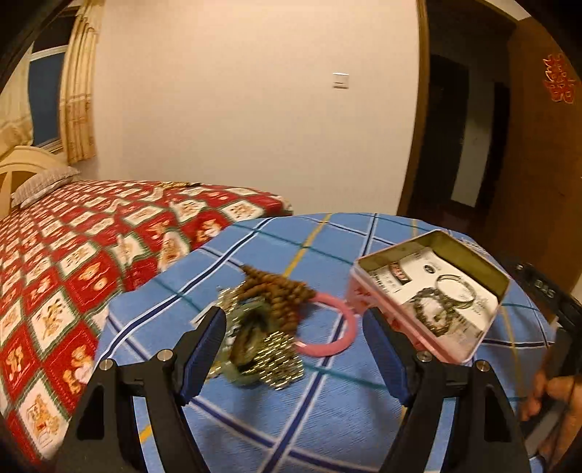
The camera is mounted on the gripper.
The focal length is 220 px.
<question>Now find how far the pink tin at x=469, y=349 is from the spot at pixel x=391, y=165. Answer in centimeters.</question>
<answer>It comes to 121.7 centimetres.</answer>
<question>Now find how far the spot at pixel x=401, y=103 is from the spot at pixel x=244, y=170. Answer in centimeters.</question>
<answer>It comes to 109.0 centimetres.</answer>
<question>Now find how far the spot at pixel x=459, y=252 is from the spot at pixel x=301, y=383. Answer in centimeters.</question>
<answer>It comes to 29.3 centimetres.</answer>
